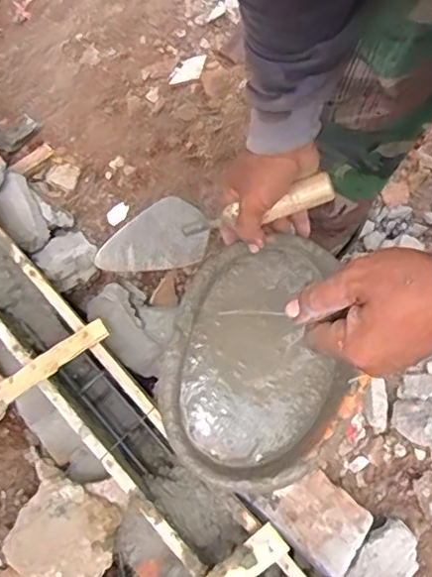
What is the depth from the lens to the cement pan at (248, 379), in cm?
61.9
